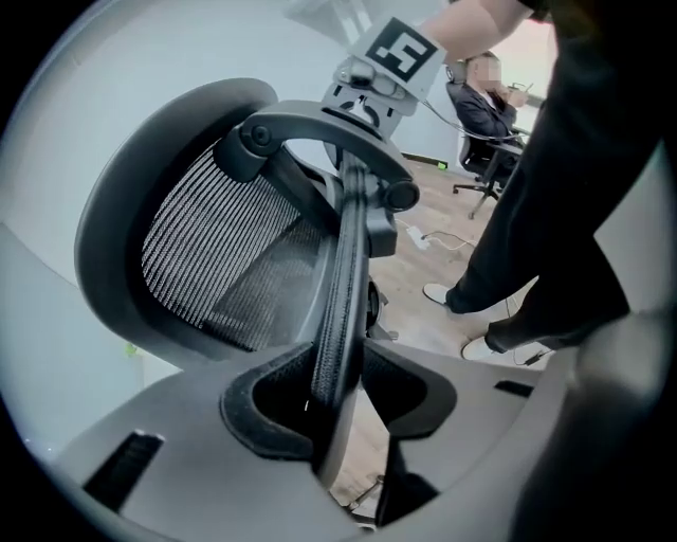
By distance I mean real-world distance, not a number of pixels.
Input: How far is the spot at pixel (399,273) to the spot at pixel (413,306)?
Output: About 26.8 centimetres
Input: what is distance of the spot at pixel (472,327) to the camera
Output: About 80.7 centimetres
Input: The spot at pixel (415,249) to the spot at pixel (465,319), how far?
Output: About 63.9 centimetres
Input: Depth reading at the spot at pixel (415,249)?
Output: About 120.5 centimetres
